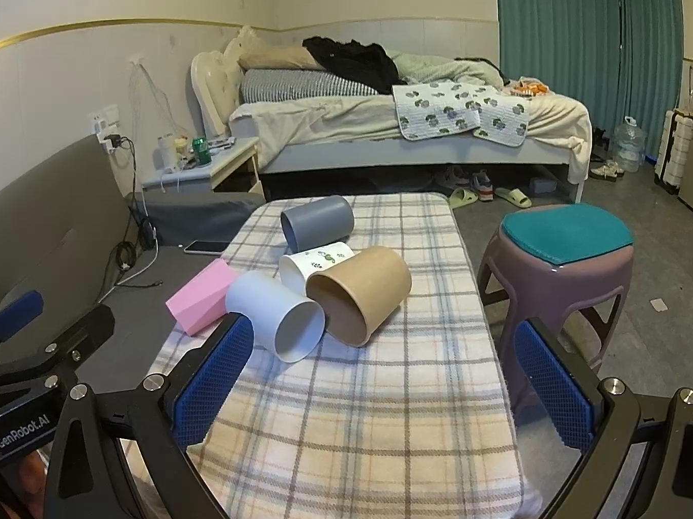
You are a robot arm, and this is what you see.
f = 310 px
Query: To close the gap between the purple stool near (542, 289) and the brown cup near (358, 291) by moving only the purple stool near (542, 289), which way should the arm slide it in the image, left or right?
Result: left
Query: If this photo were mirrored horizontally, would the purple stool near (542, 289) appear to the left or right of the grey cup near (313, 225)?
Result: left
